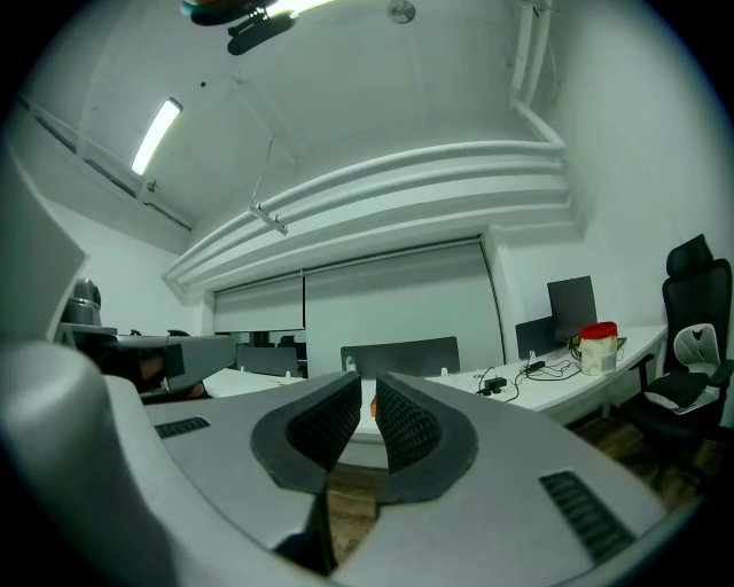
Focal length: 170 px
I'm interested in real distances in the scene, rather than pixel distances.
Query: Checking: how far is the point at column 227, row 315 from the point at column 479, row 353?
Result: approximately 317 centimeters
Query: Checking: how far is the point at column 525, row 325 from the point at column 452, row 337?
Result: approximately 54 centimeters
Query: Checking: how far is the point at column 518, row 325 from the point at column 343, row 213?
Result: approximately 163 centimeters
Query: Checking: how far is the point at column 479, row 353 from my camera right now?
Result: approximately 121 centimeters
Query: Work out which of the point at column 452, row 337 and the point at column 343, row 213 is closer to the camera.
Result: the point at column 452, row 337
